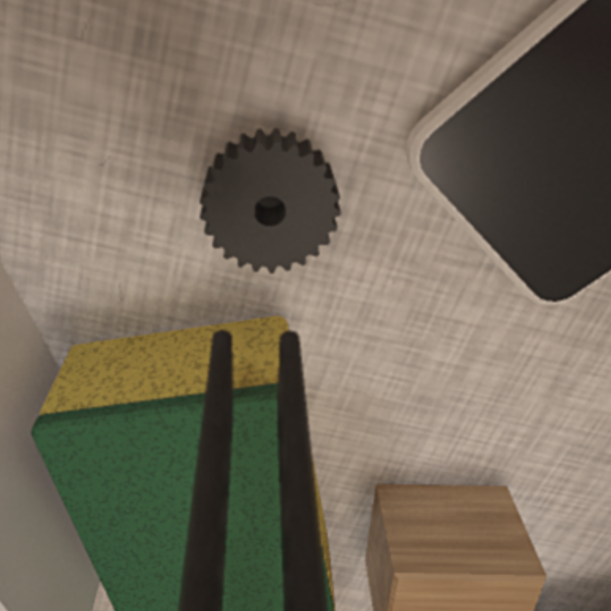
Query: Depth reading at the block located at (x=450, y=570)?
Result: 195mm
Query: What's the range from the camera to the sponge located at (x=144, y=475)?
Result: 162mm
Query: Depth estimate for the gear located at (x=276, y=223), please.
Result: 153mm
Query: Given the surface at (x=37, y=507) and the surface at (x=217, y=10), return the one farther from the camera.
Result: the surface at (x=37, y=507)
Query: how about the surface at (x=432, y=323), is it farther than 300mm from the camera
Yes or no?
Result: no
